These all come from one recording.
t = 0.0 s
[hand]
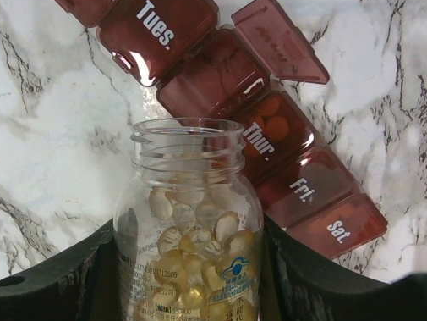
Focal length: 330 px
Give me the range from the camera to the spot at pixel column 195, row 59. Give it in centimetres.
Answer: 12.1
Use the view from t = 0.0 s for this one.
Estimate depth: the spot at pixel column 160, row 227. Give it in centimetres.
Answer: 9.5
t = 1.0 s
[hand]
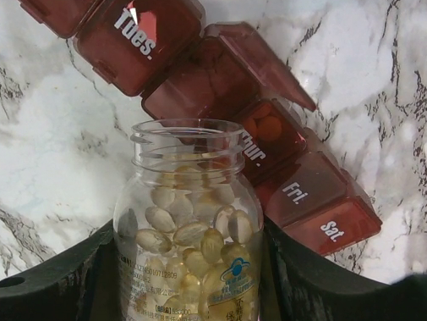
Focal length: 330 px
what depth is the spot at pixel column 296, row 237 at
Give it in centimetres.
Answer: 15.3
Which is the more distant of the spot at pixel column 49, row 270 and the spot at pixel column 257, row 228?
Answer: spot at pixel column 257, row 228
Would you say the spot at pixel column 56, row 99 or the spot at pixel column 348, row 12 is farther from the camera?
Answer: spot at pixel column 56, row 99
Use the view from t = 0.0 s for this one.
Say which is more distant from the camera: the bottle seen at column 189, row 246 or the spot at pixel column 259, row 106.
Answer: spot at pixel column 259, row 106
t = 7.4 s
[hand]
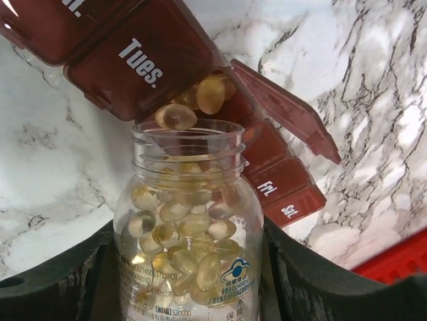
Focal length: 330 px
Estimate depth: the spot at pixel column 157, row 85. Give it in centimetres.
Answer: 10.3
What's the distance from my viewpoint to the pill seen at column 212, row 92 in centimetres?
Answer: 10.9
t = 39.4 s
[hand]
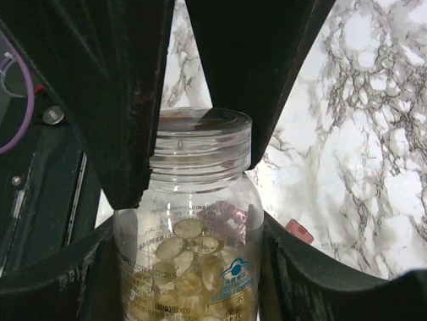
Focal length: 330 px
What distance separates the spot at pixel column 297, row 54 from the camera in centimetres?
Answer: 10.0
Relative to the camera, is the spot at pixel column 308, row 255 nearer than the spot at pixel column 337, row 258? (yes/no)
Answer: Yes.
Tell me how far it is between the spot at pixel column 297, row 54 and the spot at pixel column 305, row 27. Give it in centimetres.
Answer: 0.8
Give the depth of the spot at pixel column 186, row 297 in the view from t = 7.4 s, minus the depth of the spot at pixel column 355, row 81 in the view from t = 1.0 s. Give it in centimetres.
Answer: -4.3
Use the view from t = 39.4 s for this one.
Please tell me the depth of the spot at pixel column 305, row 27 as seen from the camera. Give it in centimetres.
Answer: 9.6
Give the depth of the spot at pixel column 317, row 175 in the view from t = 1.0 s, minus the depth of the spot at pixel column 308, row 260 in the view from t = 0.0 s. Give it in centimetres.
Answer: 4.7
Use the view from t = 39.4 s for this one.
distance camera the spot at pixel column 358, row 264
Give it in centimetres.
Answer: 34.7
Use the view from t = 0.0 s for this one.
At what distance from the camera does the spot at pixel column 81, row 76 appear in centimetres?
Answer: 15.0
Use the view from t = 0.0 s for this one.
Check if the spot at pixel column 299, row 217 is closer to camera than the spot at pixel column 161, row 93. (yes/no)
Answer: No.
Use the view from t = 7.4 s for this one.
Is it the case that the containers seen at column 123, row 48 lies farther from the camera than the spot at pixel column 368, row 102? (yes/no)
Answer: No.
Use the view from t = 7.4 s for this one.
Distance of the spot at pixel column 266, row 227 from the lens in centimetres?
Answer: 11.6
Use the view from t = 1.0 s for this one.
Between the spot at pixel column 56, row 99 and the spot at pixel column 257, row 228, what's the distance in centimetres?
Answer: 10.6
